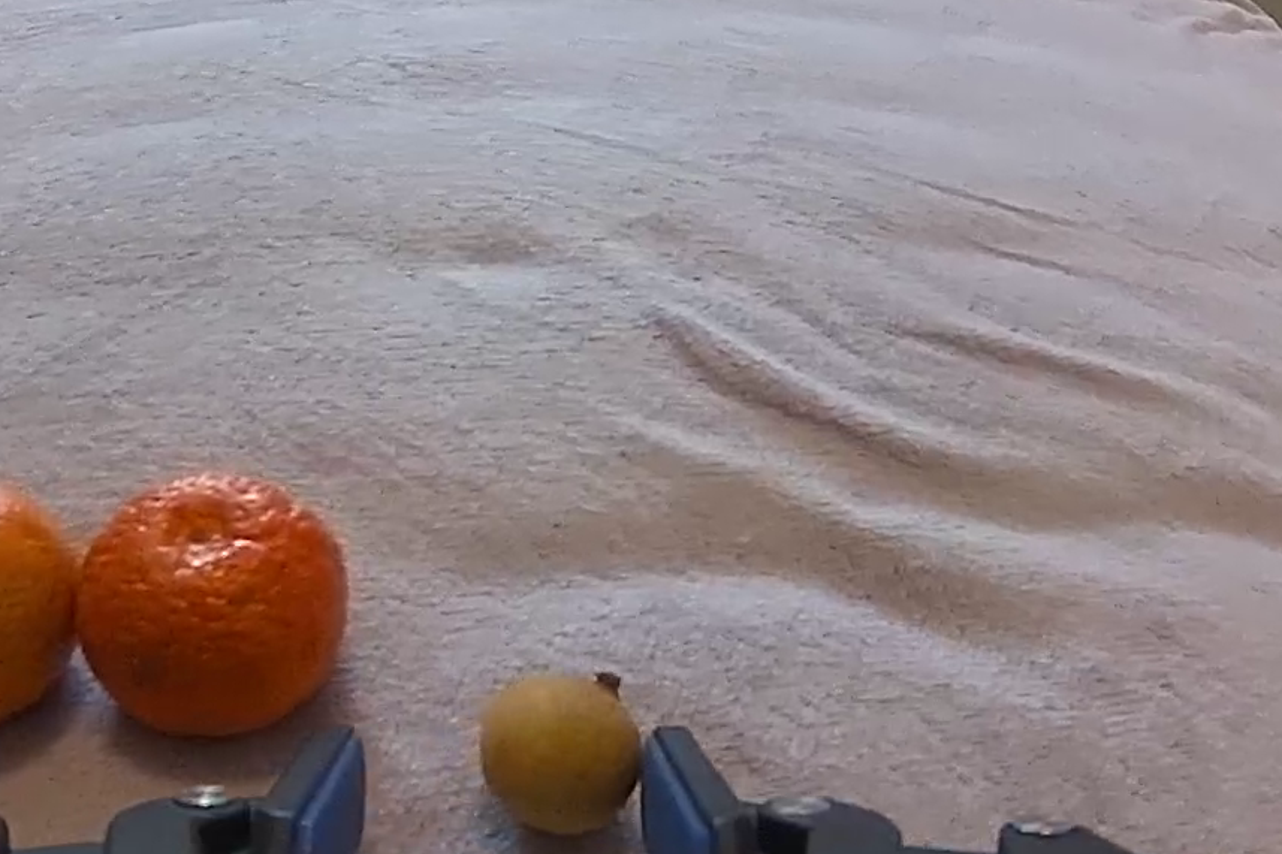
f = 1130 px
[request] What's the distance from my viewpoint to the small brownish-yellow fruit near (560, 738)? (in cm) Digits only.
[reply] 15.5
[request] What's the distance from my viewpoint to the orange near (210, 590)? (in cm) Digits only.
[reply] 17.4
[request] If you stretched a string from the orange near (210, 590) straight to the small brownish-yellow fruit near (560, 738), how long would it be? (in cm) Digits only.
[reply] 6.1
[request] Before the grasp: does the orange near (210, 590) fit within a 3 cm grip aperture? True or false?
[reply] False
